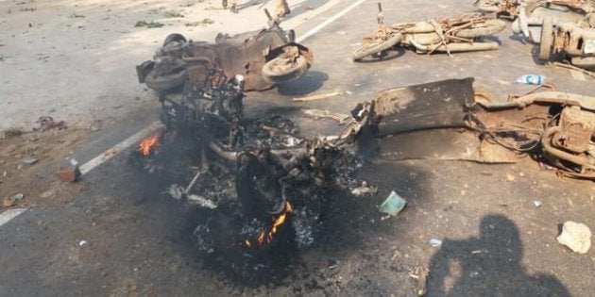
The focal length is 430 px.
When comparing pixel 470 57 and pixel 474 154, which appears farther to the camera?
pixel 470 57

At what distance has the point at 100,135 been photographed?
21.4 feet

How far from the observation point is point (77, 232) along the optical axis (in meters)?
4.48

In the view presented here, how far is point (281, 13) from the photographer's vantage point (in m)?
12.9

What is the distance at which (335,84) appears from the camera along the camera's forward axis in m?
8.02

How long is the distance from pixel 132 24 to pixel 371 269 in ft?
39.8

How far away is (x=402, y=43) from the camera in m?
9.38

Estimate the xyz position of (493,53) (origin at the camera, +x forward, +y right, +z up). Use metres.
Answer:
(9.15, 4.14, 2.01)

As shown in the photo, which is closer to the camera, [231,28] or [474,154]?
[474,154]

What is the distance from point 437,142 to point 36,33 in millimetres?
12547

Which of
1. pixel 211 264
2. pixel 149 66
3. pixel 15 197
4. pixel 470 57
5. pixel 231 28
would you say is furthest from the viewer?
pixel 231 28

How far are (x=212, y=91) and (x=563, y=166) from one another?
4489 millimetres

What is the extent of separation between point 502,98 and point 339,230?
14.2 feet

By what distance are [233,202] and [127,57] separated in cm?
687

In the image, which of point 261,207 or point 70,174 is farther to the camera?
point 70,174

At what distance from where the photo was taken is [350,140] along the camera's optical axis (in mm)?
5352

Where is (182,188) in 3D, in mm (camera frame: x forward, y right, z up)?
(5016, -1328, -459)

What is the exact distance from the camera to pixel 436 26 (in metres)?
9.05

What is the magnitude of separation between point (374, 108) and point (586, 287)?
2973 millimetres

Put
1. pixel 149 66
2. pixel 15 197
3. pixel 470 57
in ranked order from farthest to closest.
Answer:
1. pixel 470 57
2. pixel 149 66
3. pixel 15 197

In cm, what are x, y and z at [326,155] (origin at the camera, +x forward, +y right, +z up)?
(496, 33, -8)

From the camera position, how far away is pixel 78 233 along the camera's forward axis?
447cm

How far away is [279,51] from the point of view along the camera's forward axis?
295 inches
